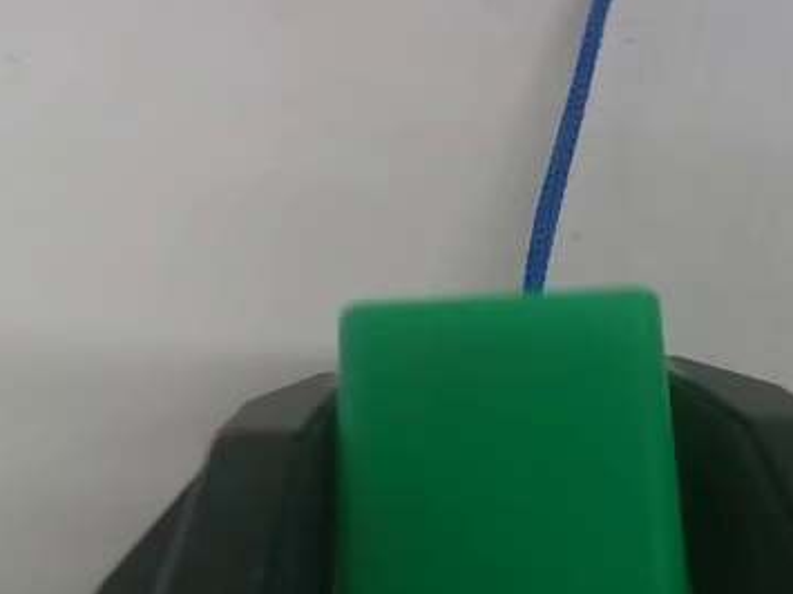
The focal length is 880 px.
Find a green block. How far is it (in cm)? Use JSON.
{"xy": [505, 458], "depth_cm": 7.7}
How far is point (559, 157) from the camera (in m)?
0.114
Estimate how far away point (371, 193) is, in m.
0.116
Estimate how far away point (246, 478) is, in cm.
7.3
